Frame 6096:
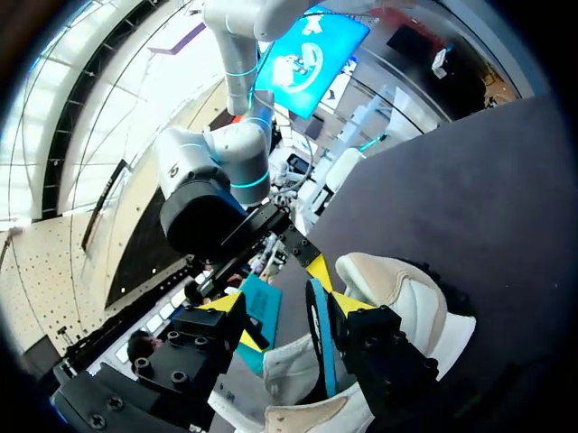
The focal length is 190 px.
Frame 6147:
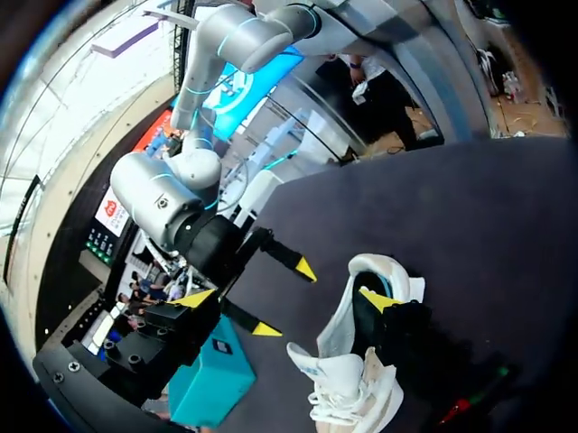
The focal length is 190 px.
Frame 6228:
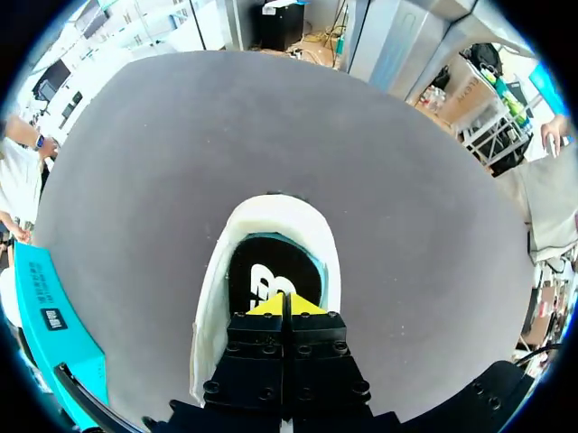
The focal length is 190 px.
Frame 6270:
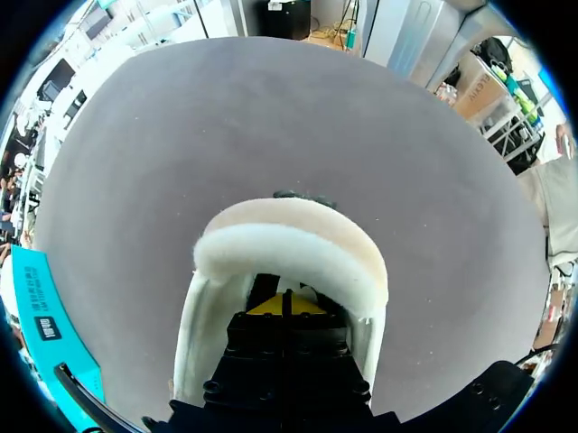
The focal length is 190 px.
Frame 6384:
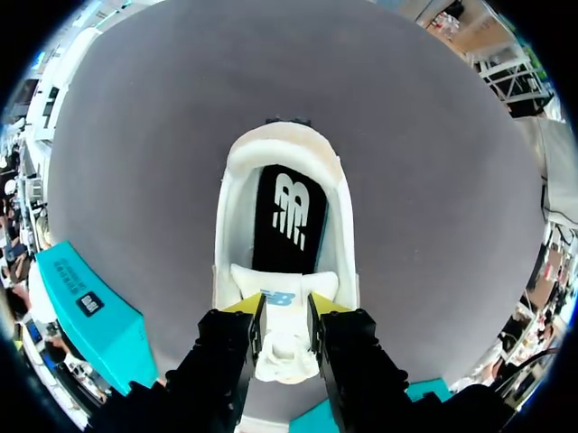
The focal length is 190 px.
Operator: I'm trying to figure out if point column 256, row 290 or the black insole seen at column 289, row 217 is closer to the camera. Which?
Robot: Point column 256, row 290.
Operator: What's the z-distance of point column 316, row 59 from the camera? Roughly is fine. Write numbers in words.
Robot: Sixteen centimetres.
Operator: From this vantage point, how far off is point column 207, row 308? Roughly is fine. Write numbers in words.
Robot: Twenty-three centimetres.
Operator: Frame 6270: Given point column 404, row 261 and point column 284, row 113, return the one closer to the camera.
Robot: Point column 404, row 261.
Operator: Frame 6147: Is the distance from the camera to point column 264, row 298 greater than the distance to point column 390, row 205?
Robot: Yep.
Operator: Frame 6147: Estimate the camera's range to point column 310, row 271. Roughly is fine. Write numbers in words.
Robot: Twenty-six centimetres.
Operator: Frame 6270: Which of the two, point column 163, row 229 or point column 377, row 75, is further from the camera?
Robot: Point column 377, row 75.
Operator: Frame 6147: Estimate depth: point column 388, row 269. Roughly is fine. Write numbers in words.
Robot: Eighteen centimetres.
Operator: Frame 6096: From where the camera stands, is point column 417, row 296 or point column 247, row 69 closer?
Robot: Point column 417, row 296.
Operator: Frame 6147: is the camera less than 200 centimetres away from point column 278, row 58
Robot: Yep.
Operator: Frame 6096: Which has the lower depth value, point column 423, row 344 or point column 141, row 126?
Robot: Point column 423, row 344.
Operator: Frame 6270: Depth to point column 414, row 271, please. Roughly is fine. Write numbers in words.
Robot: Fourteen centimetres.
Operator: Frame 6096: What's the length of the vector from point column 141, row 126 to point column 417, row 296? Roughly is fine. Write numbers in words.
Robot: Six hundred eighty-nine centimetres.
